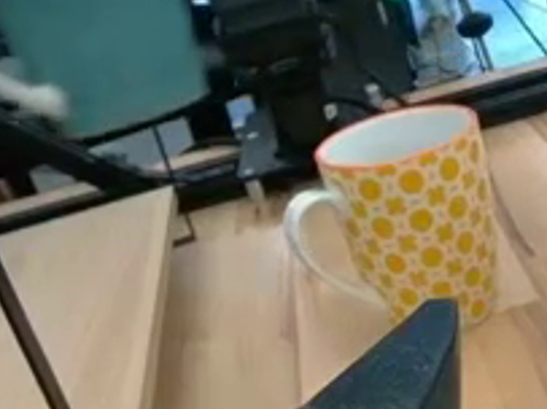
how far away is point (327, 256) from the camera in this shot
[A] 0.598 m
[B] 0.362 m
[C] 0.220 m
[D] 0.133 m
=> A
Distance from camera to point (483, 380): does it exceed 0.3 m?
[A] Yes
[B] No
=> A
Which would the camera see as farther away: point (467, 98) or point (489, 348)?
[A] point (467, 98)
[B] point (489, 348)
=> A
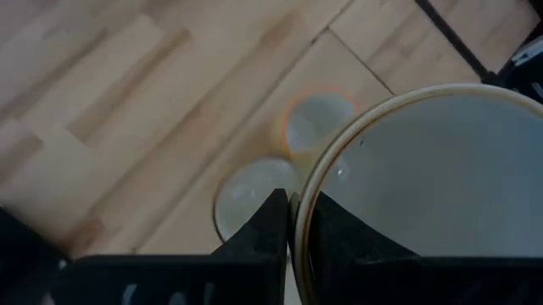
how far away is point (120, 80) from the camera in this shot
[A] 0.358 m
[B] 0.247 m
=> A
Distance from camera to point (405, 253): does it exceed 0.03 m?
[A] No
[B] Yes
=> B
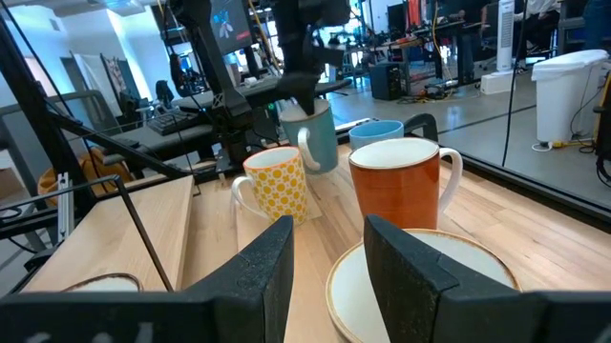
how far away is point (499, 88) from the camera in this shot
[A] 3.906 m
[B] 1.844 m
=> A
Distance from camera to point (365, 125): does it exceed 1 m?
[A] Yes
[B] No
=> B
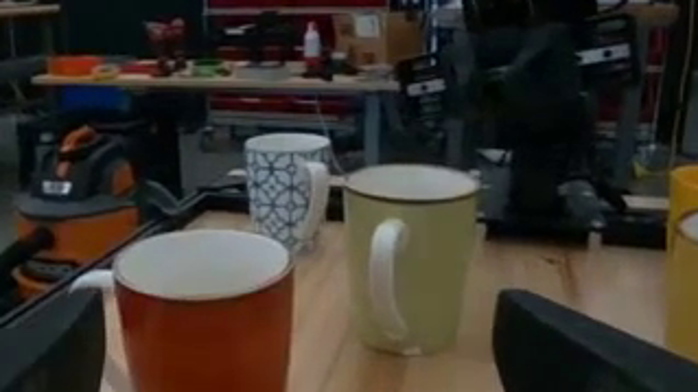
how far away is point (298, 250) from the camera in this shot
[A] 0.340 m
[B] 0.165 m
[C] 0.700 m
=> C
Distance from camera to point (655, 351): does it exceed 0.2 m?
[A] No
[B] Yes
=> A
